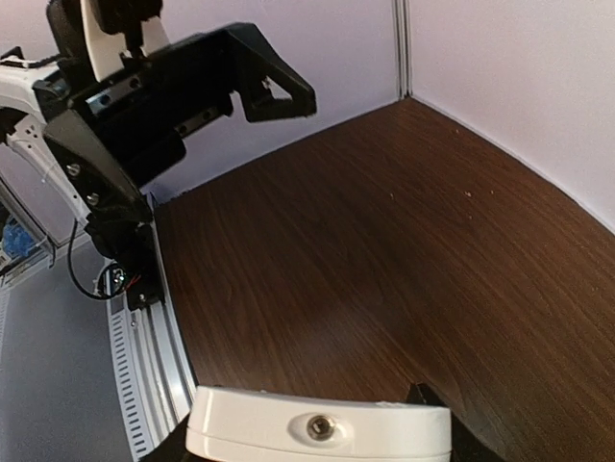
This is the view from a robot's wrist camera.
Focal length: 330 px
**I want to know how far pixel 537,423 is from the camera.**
27.3 centimetres

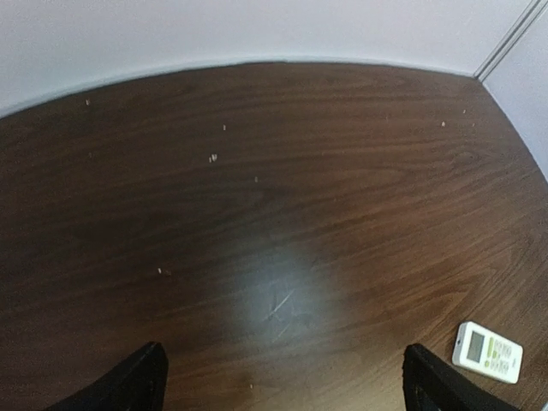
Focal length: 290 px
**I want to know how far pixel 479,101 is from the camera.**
55.3 centimetres

